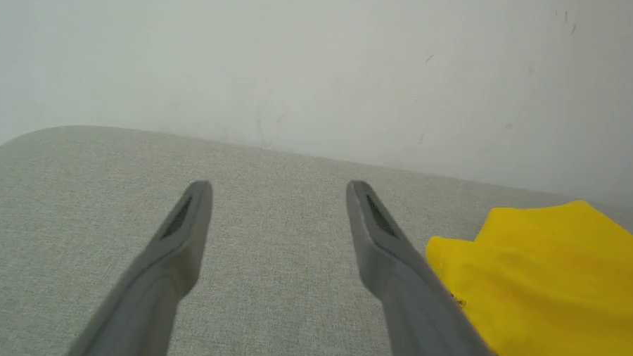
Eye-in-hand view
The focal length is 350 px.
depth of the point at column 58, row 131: 41 centimetres.
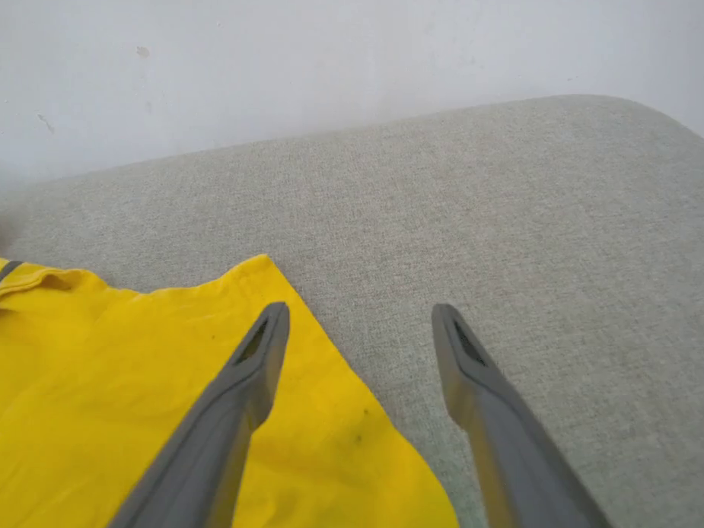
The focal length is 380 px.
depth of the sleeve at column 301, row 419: 13 centimetres.
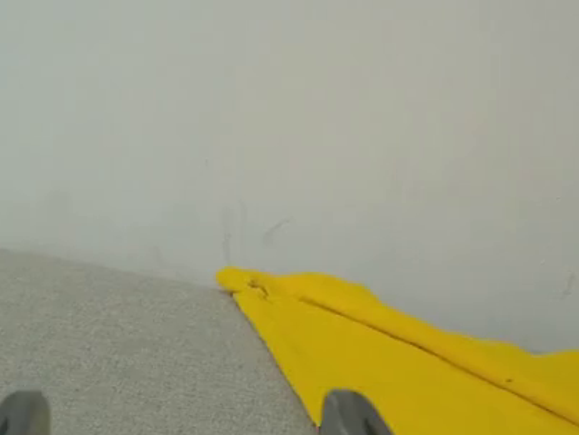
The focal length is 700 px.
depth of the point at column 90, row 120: 53 centimetres.
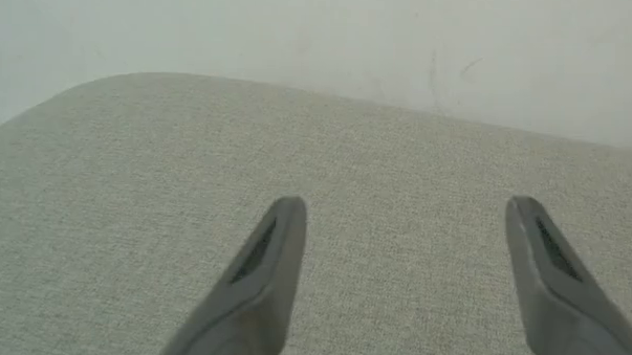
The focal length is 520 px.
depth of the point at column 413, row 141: 35 centimetres.
